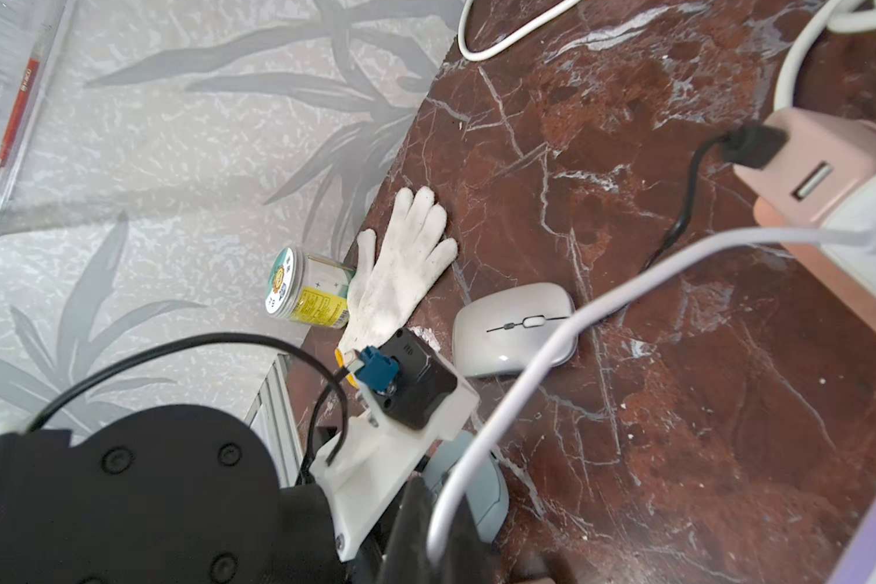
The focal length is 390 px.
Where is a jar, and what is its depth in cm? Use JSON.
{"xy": [309, 294], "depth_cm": 45.0}
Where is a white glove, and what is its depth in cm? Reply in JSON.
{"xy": [400, 268], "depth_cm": 42.6}
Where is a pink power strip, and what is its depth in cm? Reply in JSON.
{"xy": [854, 151], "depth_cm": 13.4}
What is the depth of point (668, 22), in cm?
27.1
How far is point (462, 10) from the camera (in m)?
0.510
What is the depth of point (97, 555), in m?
0.093
